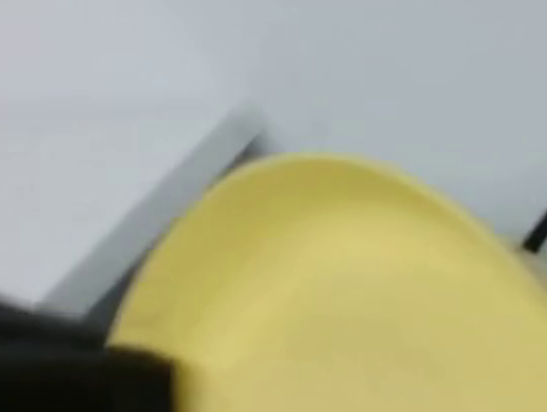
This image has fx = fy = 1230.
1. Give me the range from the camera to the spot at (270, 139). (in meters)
0.991
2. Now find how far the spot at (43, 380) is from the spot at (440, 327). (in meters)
0.086
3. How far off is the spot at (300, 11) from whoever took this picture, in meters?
0.884
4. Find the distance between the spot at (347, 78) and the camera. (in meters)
0.902
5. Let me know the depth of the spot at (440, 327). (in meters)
0.238
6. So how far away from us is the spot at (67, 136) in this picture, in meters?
1.049
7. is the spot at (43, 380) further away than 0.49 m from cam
Nope.
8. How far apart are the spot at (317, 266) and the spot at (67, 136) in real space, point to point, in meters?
0.804
